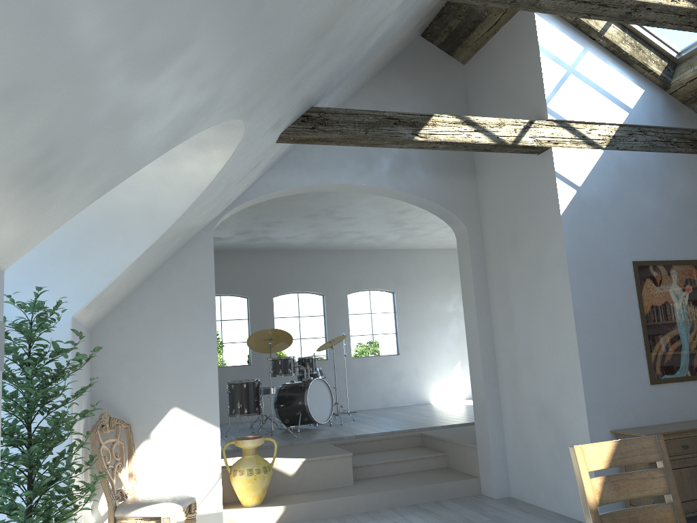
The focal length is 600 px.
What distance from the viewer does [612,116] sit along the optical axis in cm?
542

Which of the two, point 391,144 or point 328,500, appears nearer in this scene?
point 391,144

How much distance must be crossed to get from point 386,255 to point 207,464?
6974mm

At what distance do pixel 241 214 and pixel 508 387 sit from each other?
4216 mm

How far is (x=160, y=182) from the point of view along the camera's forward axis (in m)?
3.80

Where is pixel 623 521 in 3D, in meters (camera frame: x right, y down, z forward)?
(1.13, 1.06, 2.47)

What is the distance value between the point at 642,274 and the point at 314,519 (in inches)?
144

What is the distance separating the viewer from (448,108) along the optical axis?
6.42 metres

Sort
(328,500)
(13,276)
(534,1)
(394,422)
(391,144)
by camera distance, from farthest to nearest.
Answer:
(394,422), (328,500), (391,144), (13,276), (534,1)

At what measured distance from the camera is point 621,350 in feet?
16.4

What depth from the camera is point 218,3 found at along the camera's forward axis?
171 cm

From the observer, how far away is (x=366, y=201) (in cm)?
795

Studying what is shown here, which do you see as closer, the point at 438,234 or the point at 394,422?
the point at 394,422

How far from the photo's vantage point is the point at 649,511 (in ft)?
8.26

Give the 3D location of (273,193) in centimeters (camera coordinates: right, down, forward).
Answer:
(-70, -65, 571)

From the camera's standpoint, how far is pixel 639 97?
5560 millimetres

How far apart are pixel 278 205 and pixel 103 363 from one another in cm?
344

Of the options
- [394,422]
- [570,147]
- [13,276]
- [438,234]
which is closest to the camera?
[13,276]

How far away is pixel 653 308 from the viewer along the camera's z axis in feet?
17.0

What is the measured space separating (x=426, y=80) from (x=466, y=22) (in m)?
0.70

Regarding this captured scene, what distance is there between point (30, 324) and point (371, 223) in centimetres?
639

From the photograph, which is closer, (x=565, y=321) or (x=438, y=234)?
(x=565, y=321)

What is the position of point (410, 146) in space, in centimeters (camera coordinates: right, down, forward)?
(50, -94, 493)
